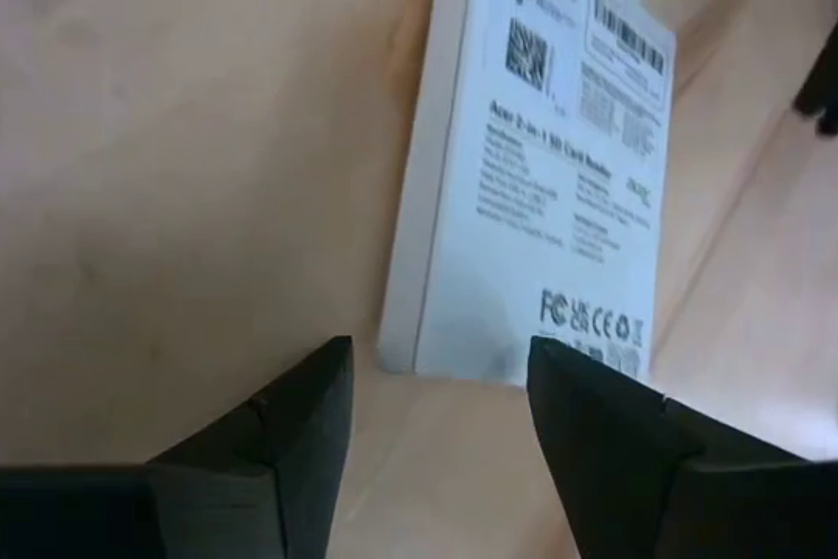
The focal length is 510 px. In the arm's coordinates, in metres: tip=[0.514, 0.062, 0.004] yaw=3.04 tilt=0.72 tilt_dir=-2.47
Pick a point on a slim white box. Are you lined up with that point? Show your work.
Slim white box: at (526, 235)
Spot straight below the gripper: (452, 360)
Offset right in the picture ≈ 0.016 m
Offset up in the picture ≈ 0.029 m
Picture right, in the arm's axes = (cos(yaw), sin(yaw)) = (cos(3.04), sin(3.04)) = (-0.995, 0.101)
Picture up, in the arm's axes = (-sin(yaw), cos(yaw)) = (-0.101, -0.995)
Move = offset right × picture right + offset up × picture up = 0.016 × (-0.995, 0.101) + 0.029 × (-0.101, -0.995) = (-0.019, -0.027) m
Goal = tip + move = (0.514, 0.062) + (-0.019, -0.027) = (0.495, 0.035) m
Length of the move = √((-0.019)² + (-0.027)²) = 0.033 m
Lined up (within 0.02 m)? 0.033 ≥ 0.02, so no
